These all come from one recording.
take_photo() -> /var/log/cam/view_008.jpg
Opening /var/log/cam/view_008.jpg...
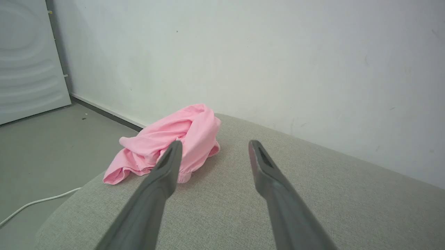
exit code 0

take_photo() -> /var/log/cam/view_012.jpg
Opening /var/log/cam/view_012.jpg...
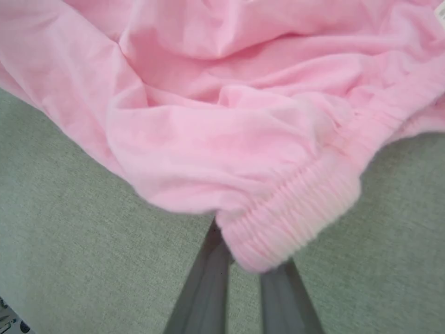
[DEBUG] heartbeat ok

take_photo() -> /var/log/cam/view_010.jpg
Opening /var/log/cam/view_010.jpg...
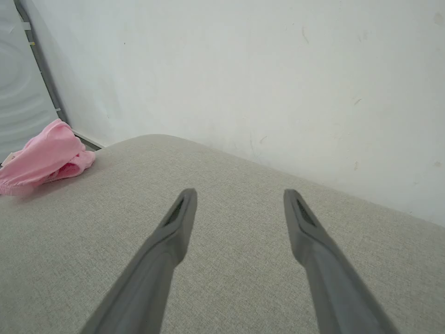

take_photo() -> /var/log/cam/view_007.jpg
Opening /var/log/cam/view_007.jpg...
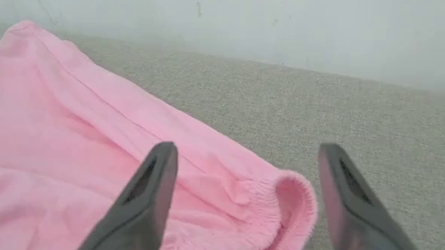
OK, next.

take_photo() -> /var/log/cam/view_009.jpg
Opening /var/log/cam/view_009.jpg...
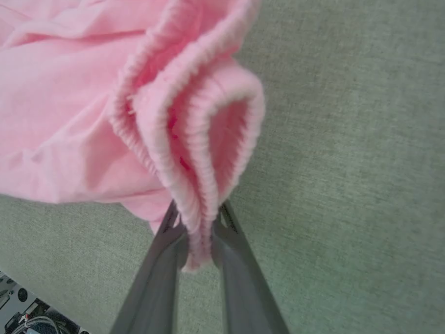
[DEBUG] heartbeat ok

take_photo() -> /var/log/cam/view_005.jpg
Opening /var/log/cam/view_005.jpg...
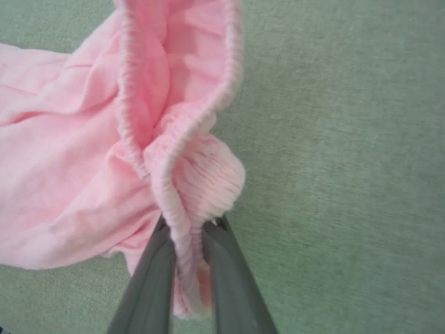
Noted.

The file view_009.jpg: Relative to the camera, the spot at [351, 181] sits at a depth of 11 cm.
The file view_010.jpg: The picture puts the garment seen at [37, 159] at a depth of 37 cm.
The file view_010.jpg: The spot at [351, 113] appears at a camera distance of 41 cm.
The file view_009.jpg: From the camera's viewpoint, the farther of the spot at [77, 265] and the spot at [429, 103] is the spot at [77, 265].
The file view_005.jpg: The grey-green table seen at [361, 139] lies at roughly 13 cm from the camera.
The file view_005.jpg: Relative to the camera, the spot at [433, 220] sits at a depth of 12 cm.
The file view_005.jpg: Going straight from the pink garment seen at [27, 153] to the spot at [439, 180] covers 24 cm.
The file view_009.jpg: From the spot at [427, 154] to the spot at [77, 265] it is 20 cm.
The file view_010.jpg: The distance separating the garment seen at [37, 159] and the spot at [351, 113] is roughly 54 cm.
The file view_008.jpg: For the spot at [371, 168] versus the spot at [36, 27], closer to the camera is the spot at [371, 168].
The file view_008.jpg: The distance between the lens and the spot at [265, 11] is 50 cm.
